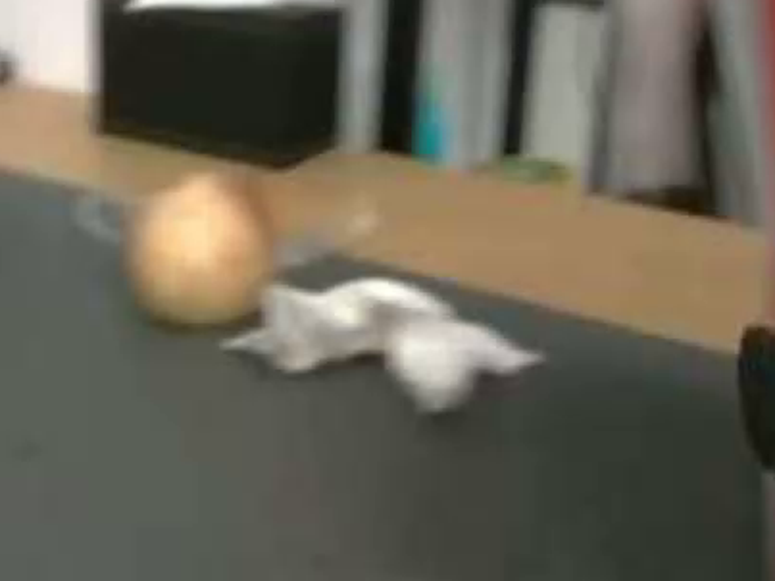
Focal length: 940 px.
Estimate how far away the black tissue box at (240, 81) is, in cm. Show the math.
True size ≈ 22.6 cm
Opposite edges: (97, 70), (337, 89)
Apparent size = √((337 − 97)² + (89 − 70)²) = 241 px
Depth = focal length × true size ÷ apparent size = 940 × 22.6 ÷ 241 = 88.1 cm
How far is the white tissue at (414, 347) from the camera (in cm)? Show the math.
True size ≈ 13.1 cm
Opposite edges: (263, 305), (511, 374)
Apparent size = √((511 − 263)² + (374 − 305)²) = 257 px
Depth = focal length × true size ÷ apparent size = 940 × 13.1 ÷ 257 = 47.9 cm
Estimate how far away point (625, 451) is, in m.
0.424
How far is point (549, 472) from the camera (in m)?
0.404
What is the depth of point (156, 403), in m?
0.439
